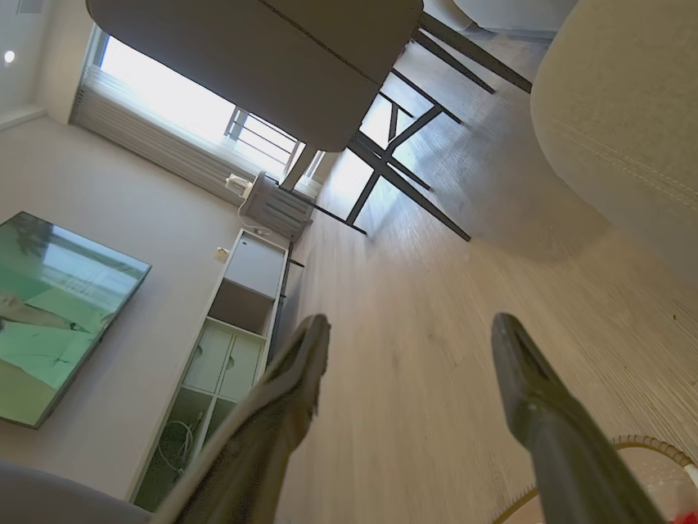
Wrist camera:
[request] Which is closer: the spot at pixel (555, 195), the spot at pixel (380, 352)? Answer in a sentence.
[reply] The nearer one is the spot at pixel (555, 195).
[request] Which object has the greater depth, the spot at pixel (136, 366) or the spot at pixel (145, 148)? Answer in a sentence.
[reply] It's the spot at pixel (145, 148).
[request] Estimate, in the real 3D scene, the distance from the spot at pixel (357, 459) to the spot at pixel (136, 366). Answer in a sentence.
[reply] I get 1.61 metres.
